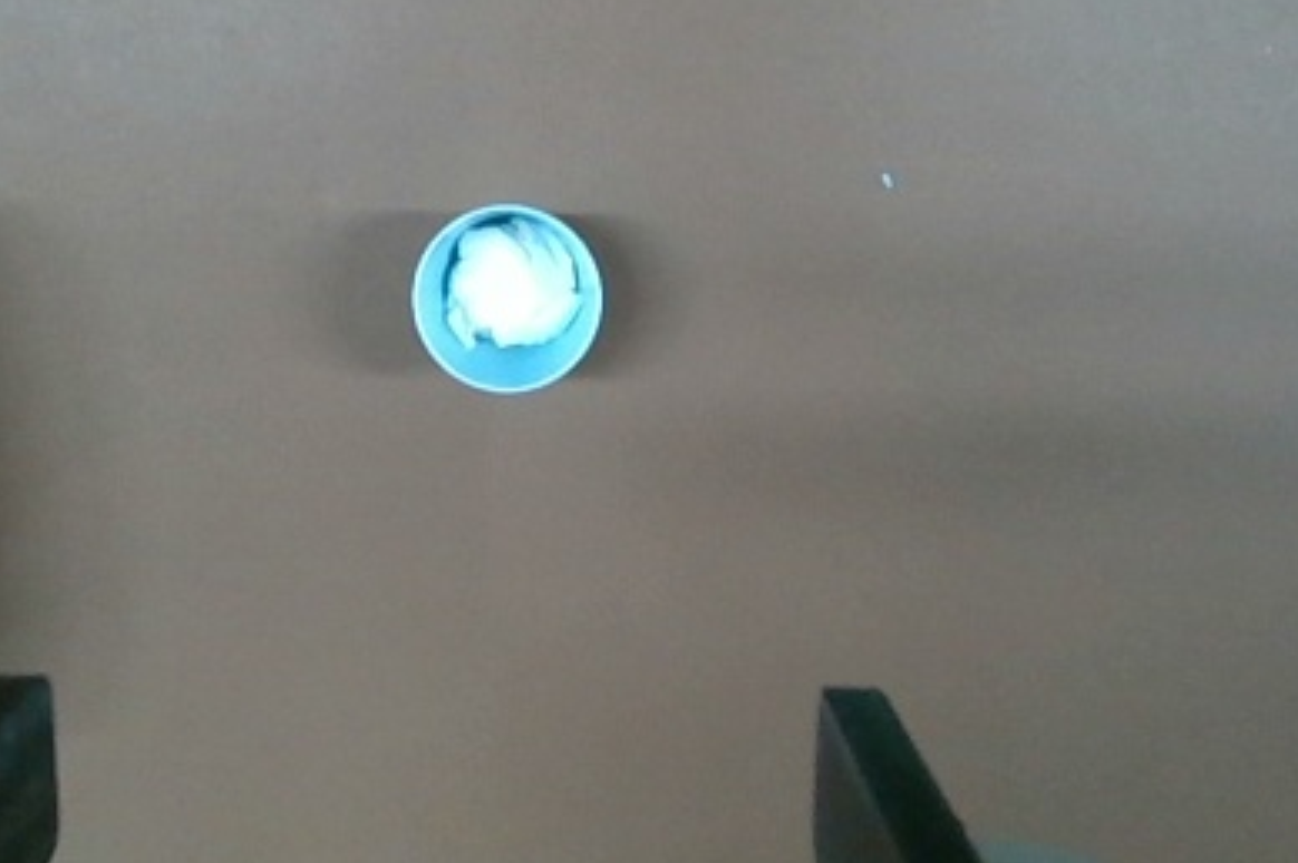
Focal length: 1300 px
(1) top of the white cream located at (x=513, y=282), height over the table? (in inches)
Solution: Approx. 1.0in
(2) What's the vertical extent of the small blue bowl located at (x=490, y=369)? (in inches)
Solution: Approx. 2.0in
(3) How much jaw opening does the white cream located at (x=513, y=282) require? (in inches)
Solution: Approx. 2.3in
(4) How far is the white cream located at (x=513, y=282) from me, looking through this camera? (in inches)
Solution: Approx. 23.1in
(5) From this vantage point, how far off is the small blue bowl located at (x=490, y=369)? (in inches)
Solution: Approx. 22.5in
